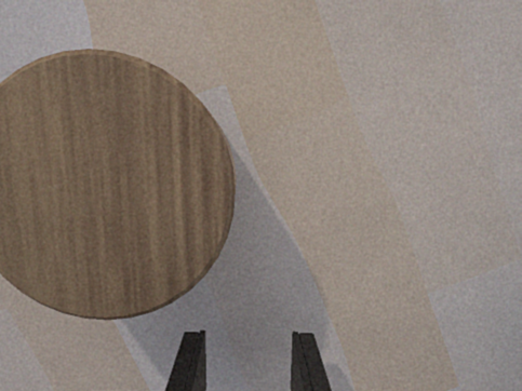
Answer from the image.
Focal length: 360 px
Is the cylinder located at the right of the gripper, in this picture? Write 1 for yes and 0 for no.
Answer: 0
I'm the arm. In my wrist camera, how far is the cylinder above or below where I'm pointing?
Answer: up 2 in
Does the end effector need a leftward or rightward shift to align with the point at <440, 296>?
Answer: right
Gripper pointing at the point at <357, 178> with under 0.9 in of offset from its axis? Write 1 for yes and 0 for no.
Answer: 0
